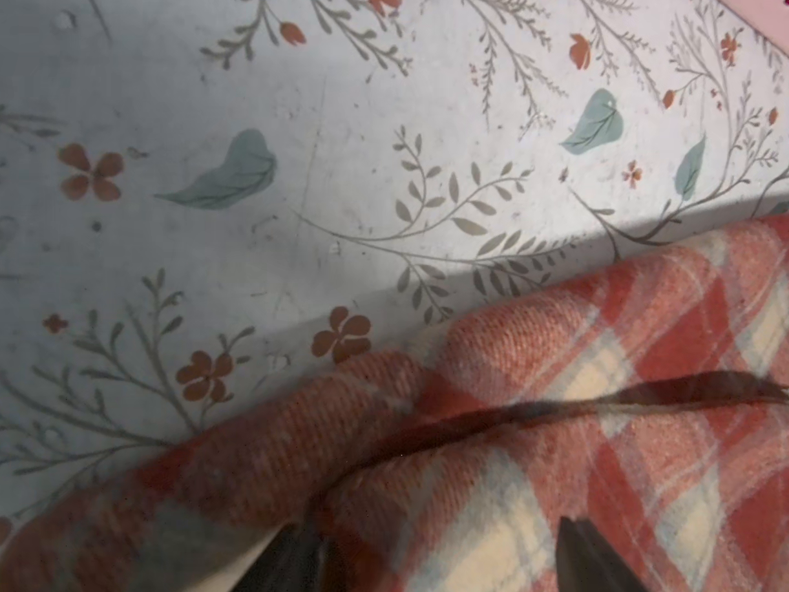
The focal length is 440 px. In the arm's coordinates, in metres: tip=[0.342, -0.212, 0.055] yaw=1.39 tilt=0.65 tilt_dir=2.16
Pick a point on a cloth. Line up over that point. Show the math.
Cloth: pixel (477, 432)
Going straight down, the gripper lands at: (367, 473)
Gap right in the image ≈ 0.029 m
Gap up in the image ≈ 0.011 m
Image right, in the arm's axes = (cos(yaw), sin(yaw)) = (cos(1.39), sin(1.39)) = (0.180, 0.984)
Image up, in the arm's axes = (-sin(yaw), cos(yaw)) = (-0.984, 0.180)
Move = gap right × image right + gap up × image up = 0.029 × (0.180, 0.984) + 0.011 × (-0.984, 0.180) = (-0.006, 0.031) m
New position = tip + move = (0.342, -0.212) + (-0.006, 0.031) = (0.336, -0.181) m
Distance to move = √((-0.006)² + 0.031²) = 0.032 m
Lined up to begin with (within 0.02 m)? 0.032 ≥ 0.02, so no
